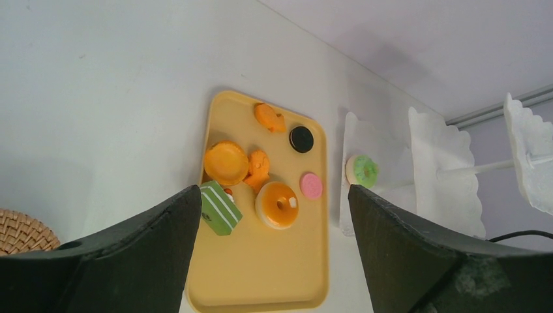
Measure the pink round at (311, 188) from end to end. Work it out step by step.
True size: about 4.5 cm
Edge pixels: (311, 173), (311, 199)
Size in pixels = 199 - 173 = 26 px
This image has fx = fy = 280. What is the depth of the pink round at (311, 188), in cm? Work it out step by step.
Depth = focal length * true size / size in pixels = 280 * 4.5 / 26 = 48.5 cm
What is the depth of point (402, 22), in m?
0.549
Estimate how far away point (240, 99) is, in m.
0.445
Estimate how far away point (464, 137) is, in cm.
53.5
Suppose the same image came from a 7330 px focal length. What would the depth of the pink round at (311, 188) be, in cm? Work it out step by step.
Depth = focal length * true size / size in pixels = 7330 * 4.5 / 26 = 1268.7 cm
